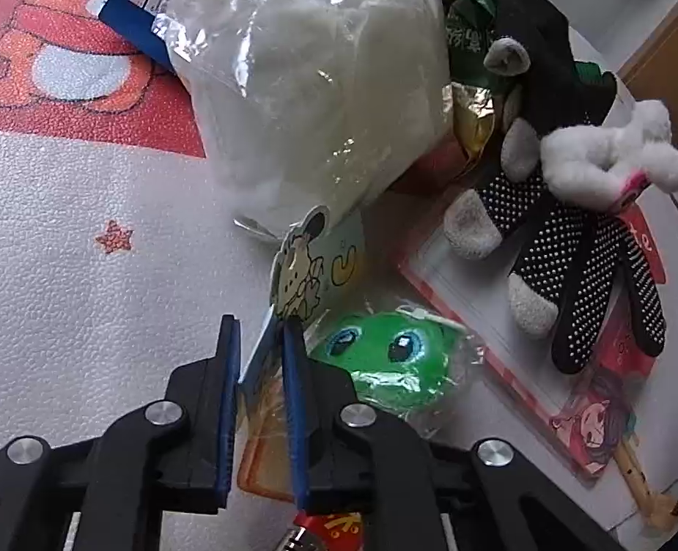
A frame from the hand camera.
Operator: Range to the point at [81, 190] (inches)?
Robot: 5.4 inches
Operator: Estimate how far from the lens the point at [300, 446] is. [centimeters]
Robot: 8.0 centimeters
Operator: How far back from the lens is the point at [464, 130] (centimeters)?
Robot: 17.9 centimeters
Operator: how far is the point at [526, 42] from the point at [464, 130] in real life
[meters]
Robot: 0.047 meters
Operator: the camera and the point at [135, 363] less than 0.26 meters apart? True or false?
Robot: true
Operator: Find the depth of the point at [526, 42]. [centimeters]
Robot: 15.1 centimeters
